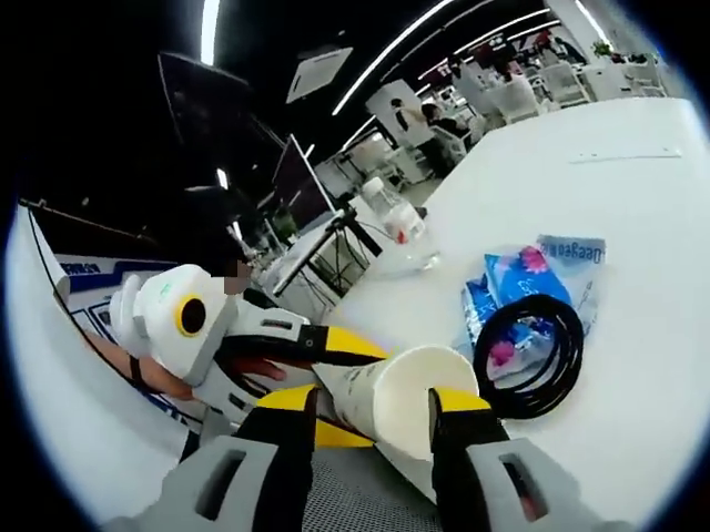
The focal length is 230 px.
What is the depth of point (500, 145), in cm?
61.8
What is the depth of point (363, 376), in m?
0.121
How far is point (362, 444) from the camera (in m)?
0.119
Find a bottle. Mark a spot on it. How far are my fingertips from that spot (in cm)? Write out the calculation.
Where the fingertips would meet: pixel (386, 373), depth ~ 12.8 cm
Bottle: pixel (401, 218), depth ~ 35.4 cm
Ahead = object depth - fingertip depth = 35.4 - 12.8 = 22.6 cm
Right of the fingertips ~ 4.2 cm
Down from the fingertips ~ -14.8 cm
Distance = sqrt(ahead**2 + right**2 + down**2) = sqrt(22.6**2 + 4.2**2 + (-14.8)**2) = 27.3 cm
